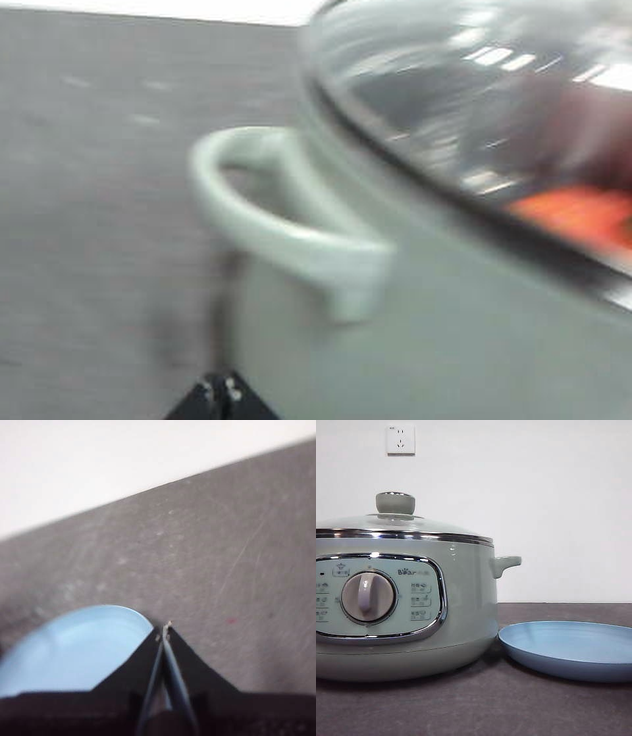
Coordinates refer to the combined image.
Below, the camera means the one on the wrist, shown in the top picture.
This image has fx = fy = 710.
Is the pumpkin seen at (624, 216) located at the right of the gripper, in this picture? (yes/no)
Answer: Yes.
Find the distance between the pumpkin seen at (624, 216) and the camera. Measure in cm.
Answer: The depth is 31.1 cm.
